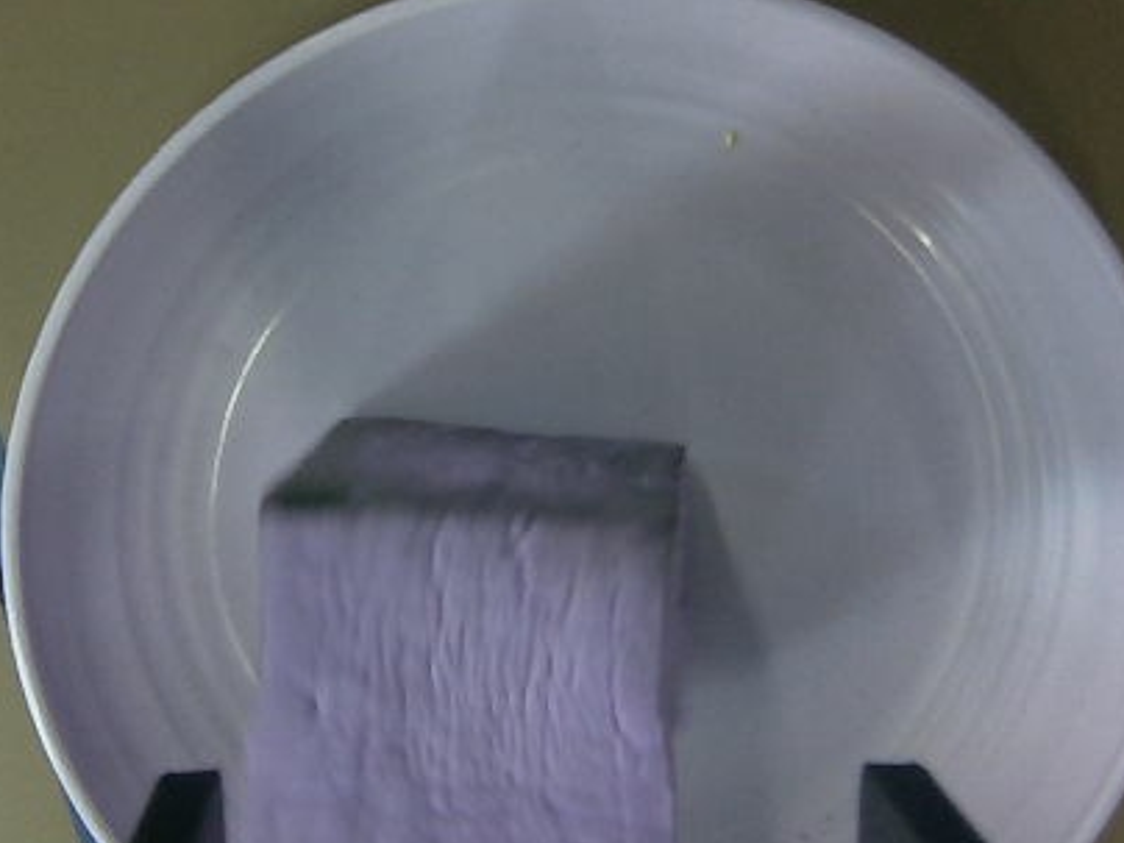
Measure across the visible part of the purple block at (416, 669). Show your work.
Physical size ~ 6.2 cm
Endpoints: (263, 656), (676, 693)
Size in pixels = sqrt((676 - 263)**2 + (693 - 656)**2) = 415 px
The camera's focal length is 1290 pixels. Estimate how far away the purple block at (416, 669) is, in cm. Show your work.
Distance from the camera = focal length * physical size / size in pixels = 1290 * 6.2 / 415 = 19.3 cm
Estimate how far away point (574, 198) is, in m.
0.225
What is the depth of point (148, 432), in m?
0.229
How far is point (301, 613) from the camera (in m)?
0.192
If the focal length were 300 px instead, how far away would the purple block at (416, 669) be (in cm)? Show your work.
Distance from the camera = focal length * physical size / size in pixels = 300 * 6.2 / 415 = 4.5 cm
